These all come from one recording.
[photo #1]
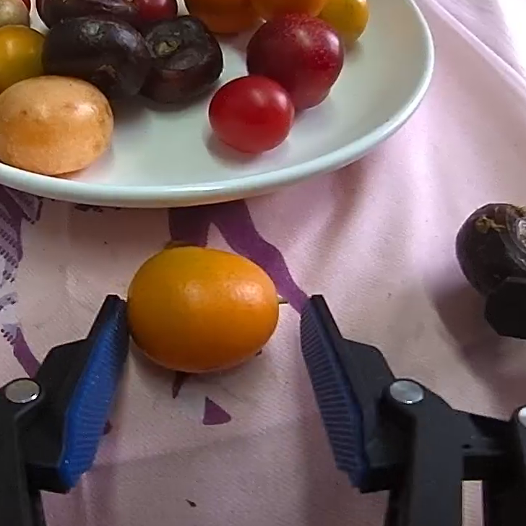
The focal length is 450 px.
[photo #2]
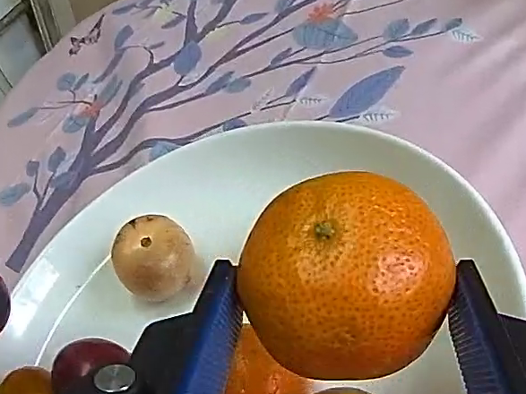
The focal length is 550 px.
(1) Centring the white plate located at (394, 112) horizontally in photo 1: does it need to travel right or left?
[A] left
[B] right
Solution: A
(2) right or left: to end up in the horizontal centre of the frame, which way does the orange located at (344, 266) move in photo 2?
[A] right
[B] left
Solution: B
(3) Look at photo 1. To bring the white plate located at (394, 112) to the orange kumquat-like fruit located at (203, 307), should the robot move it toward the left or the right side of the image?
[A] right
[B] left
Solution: B
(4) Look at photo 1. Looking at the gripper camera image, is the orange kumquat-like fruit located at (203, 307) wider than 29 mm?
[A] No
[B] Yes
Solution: B
